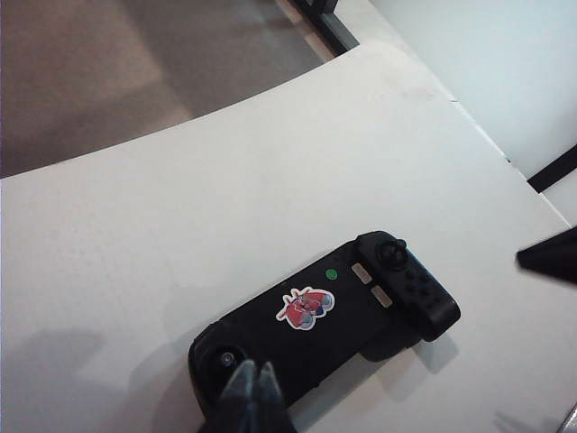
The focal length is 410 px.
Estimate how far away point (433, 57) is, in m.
1.354
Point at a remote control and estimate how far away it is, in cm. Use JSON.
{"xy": [324, 320], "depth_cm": 32.5}
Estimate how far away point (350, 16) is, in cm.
170.5
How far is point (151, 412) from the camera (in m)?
0.287
